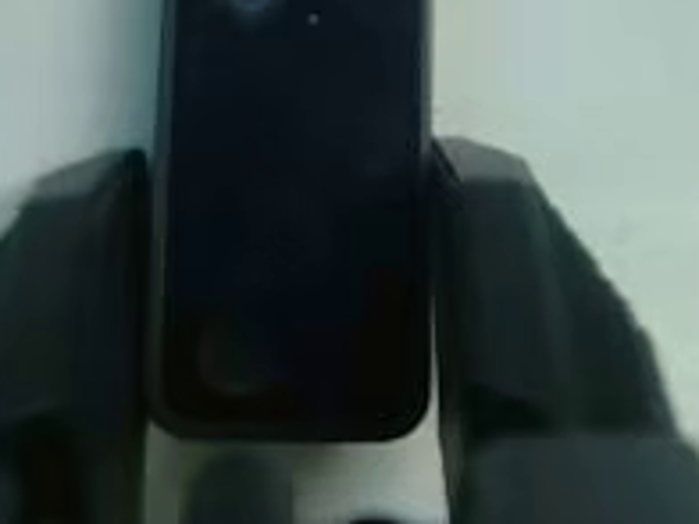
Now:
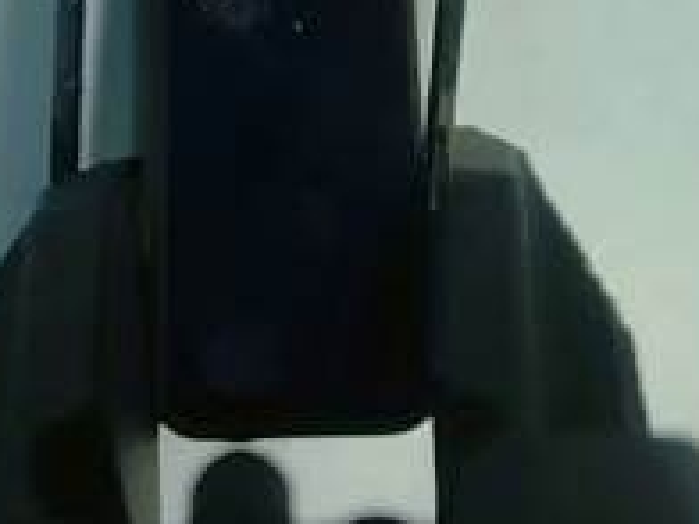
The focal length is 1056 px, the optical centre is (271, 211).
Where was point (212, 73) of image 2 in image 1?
moved
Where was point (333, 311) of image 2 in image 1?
moved
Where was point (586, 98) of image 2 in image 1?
out of view
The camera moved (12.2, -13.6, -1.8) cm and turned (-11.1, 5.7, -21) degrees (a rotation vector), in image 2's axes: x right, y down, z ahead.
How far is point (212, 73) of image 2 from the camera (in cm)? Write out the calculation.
Same point in image 1: it moved, so can't triangulate
Estimated depth ≈ 10.9 cm
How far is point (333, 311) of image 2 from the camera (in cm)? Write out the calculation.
Same point in image 1: it moved, so can't triangulate
Estimated depth ≈ 10.6 cm
